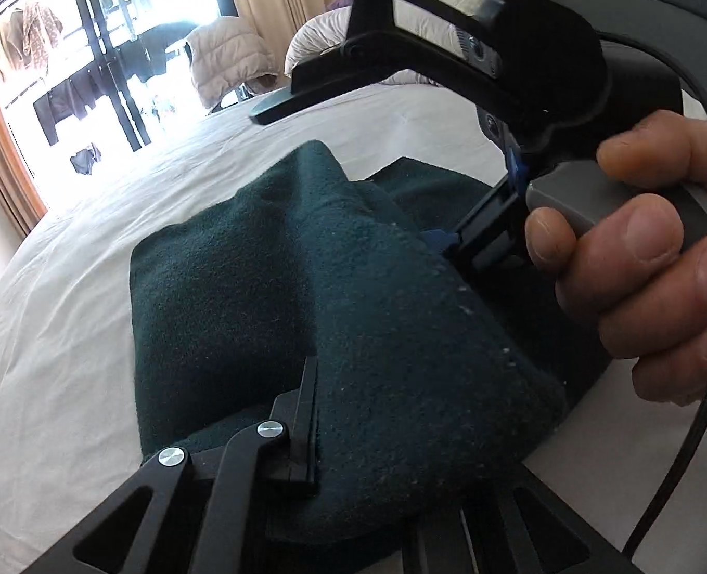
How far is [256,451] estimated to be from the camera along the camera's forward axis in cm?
7.1

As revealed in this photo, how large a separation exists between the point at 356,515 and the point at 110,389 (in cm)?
22.8

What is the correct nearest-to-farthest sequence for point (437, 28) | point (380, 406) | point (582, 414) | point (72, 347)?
point (380, 406) → point (582, 414) → point (72, 347) → point (437, 28)

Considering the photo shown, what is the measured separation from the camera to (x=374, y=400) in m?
0.081

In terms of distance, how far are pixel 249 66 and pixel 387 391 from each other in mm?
2024

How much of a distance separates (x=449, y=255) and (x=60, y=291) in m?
0.490

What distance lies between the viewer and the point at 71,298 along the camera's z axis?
298 mm

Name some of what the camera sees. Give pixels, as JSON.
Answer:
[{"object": "white bed", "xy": [53, 338]}]

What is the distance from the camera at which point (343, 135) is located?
0.504 metres

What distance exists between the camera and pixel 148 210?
0.446 m

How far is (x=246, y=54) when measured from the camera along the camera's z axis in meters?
1.459

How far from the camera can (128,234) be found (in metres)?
0.393

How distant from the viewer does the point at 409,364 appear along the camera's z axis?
0.083 meters

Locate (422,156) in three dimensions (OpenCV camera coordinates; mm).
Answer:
(92, -169, 390)

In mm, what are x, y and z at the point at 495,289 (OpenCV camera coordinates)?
(68, 1, 145)

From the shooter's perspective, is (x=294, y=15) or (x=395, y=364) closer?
(x=395, y=364)

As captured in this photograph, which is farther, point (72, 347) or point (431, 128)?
point (431, 128)

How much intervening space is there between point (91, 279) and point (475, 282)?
43.4 centimetres
